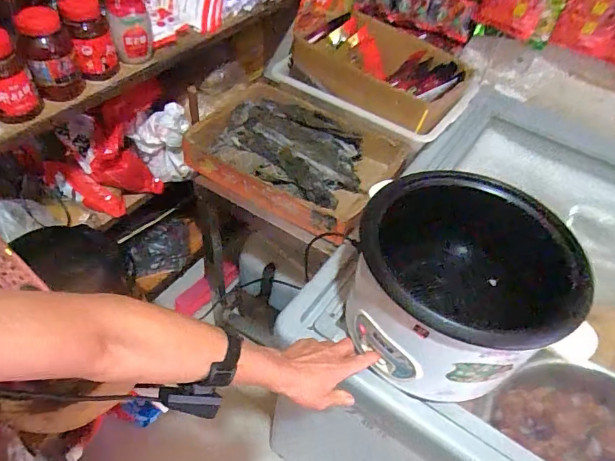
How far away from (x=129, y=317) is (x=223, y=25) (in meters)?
1.005

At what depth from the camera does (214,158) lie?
994 millimetres

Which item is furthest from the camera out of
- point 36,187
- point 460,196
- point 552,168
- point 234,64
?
point 234,64

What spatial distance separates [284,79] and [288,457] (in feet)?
3.506

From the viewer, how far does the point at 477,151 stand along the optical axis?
1143 millimetres

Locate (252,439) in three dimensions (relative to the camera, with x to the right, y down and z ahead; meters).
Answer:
(-0.172, 0.643, 1.285)

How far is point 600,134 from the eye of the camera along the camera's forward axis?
1147 mm

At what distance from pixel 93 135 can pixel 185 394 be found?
89.3 centimetres

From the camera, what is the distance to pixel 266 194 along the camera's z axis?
94.0cm

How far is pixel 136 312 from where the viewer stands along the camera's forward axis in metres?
0.405

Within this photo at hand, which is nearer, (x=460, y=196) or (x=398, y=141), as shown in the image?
(x=460, y=196)

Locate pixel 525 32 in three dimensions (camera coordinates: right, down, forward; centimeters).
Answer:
(51.0, -46.5, 108.1)

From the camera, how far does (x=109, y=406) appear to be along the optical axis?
0.898 m

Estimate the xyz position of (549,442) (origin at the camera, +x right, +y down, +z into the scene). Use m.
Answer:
(0.490, 0.435, 0.891)

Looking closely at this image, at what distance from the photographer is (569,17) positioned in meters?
1.025

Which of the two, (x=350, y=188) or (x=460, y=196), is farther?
(x=350, y=188)

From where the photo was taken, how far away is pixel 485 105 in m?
1.169

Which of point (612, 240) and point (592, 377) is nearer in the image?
point (592, 377)

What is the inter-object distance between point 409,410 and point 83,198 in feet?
3.162

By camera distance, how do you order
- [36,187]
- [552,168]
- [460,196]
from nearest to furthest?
1. [460,196]
2. [36,187]
3. [552,168]

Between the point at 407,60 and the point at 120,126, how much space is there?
0.798 meters

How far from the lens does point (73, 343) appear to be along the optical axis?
0.351 m

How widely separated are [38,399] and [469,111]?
3.889ft
